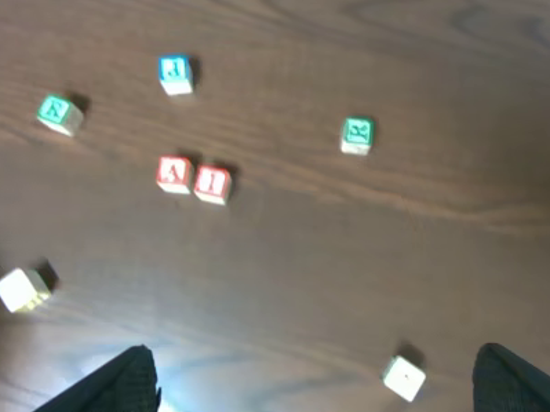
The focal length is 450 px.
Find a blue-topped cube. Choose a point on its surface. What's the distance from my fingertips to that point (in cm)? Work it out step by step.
Where the fingertips would meet: pixel (307, 379), depth ≈ 9.5 cm
Blue-topped cube: pixel (177, 75), depth ≈ 49.5 cm
Forward = object depth - fingertip depth = 49.5 - 9.5 = 40.0 cm
Right of the fingertips ≈ -14.6 cm
Down from the fingertips ≈ -19.1 cm
Total distance = sqrt(forward^2 + right^2 + down^2) = sqrt(40.0^2 + (-14.6)^2 + (-19.1)^2) = 46.7 cm
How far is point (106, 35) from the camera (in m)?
0.535
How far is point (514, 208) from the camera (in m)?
0.507
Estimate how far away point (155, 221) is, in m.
0.489
